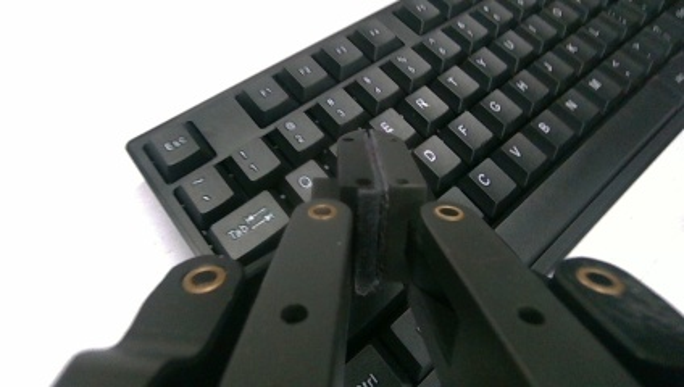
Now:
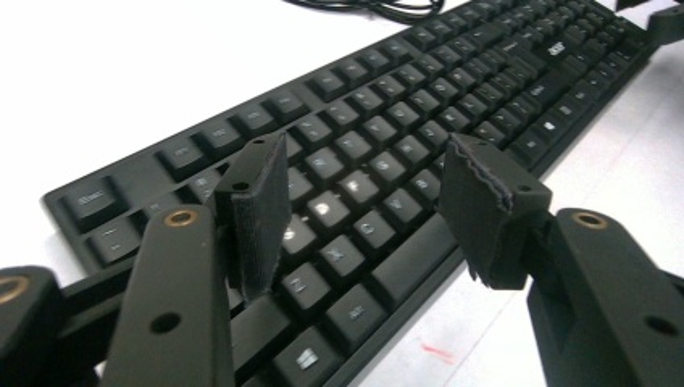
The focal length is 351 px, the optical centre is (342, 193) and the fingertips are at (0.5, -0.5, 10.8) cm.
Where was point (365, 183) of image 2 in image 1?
[475, 126]
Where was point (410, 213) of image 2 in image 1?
[532, 163]
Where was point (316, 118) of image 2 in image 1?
[413, 52]
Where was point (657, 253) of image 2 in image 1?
out of view
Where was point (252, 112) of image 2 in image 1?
[339, 46]
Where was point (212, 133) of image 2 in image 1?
[296, 71]
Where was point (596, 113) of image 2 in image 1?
out of view
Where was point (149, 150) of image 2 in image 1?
[230, 92]
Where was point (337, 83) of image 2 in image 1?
[434, 10]
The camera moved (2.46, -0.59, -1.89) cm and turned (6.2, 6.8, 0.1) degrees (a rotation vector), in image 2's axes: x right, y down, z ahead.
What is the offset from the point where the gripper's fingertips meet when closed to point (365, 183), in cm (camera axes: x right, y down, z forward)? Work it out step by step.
In image 1: (475, 126)
Lens distortion: small
Corrected for the turn = (475, 126) rotated by (-6.2, -6.8, -0.1) degrees = (428, 166)
Parallax in x = 428 - 365 = 63 px
Pixels from centre = 428 - 342 = 86 px
Depth = (focal length * move right - pixels from centre * move ahead) / parallax = (351 * 2.46 - 86 * (-1.89)) / 63 = (863.46 - (-162.54)) / 63 = 1026 / 63 = 16.3 cm
Right of the camera = (x - centre x) * depth / focal length = (365 - 342) * 16.3 / 351 = 1.1 cm
Down from the camera = (y - centre y) * depth / focal length = (183 - 193) * 16.3 / 351 = -0.5 cm
Offset = (right, down, depth) - fingertips = (1.1, -0.5, 16.3) - (0.5, -0.5, 10.8) = (0.6, 0.0, 5.5) cm
Between the fingers? no
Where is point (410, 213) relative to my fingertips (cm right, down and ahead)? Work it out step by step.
In image 1: (532, 163)
Lens distortion: small
Corrected for the turn = (532, 163) rotated by (-6.2, -6.8, -0.1) degrees = (481, 201)
Parallax in x = 481 - 410 = 71 px
Pixels from centre = 481 - 342 = 139 px
Depth = (focal length * move right - pixels from centre * move ahead) / parallax = (351 * 2.46 - 139 * (-1.89)) / 71 = (863.46 - (-262.71)) / 71 = 1126.17 / 71 = 15.9 cm
Right of the camera = (x - centre x) * depth / focal length = (410 - 342) * 15.9 / 351 = 3.1 cm
Down from the camera = (y - centre y) * depth / focal length = (213 - 193) * 15.9 / 351 = 0.9 cm
Offset = (right, down, depth) - fingertips = (3.1, 0.9, 15.9) - (0.5, -0.5, 10.8) = (2.6, 1.4, 5.1) cm
Between the fingers? no
